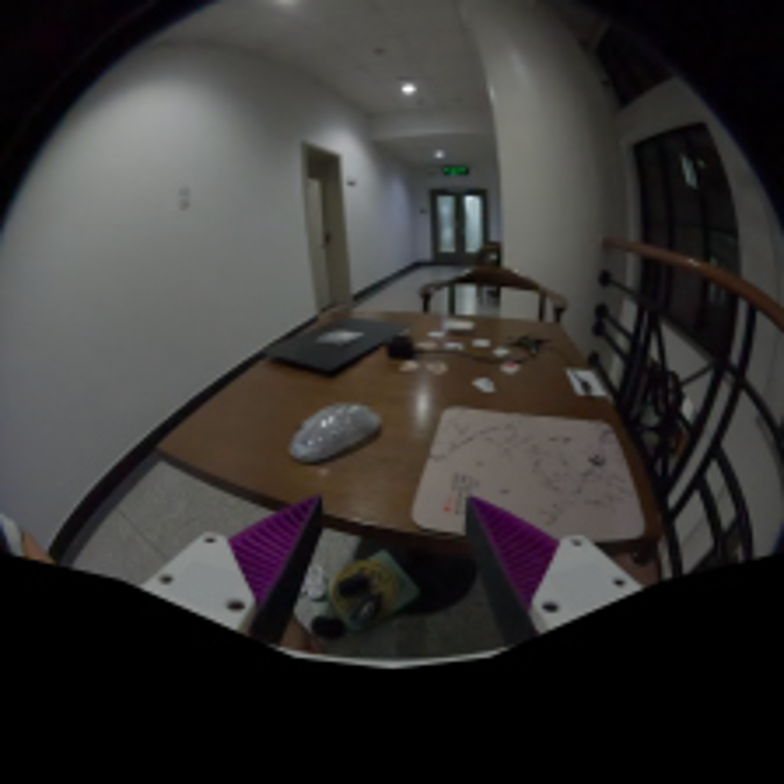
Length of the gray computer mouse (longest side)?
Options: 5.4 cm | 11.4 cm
11.4 cm
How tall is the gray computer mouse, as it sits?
3.1 cm
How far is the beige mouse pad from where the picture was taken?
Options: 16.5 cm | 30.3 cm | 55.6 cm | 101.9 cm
30.3 cm
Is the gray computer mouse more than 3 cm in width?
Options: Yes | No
Yes
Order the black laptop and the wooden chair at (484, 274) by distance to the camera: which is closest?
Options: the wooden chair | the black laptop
the black laptop
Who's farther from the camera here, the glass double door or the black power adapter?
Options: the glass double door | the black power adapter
the glass double door
